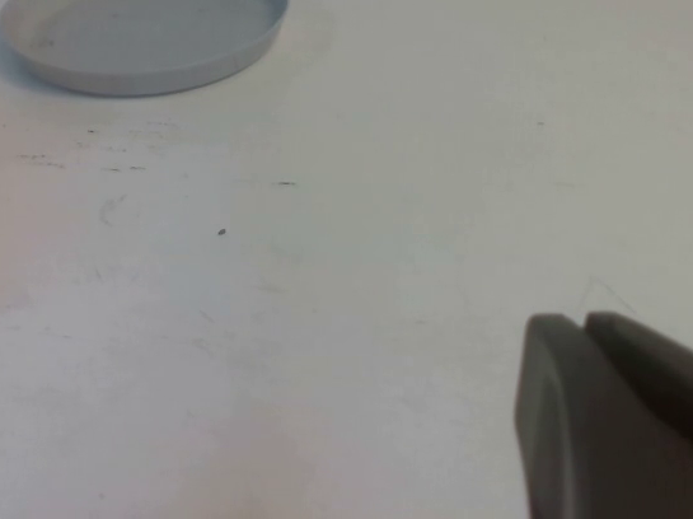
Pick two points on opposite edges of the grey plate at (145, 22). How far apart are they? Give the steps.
True size ~ 17.5 cm
Edges: (1, 35), (285, 11)
Apparent size = sqrt((285 - 1)**2 + (35 - 11)**2) = 285 px
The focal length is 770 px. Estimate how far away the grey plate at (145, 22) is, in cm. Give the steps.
Depth = focal length * true size / apparent size = 770 * 17.5 / 285 = 47.3 cm
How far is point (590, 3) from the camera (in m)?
0.512
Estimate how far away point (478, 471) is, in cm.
25.1
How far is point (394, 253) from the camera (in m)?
0.332
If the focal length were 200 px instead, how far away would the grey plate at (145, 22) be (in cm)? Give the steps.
Depth = focal length * true size / apparent size = 200 * 17.5 / 285 = 12.3 cm
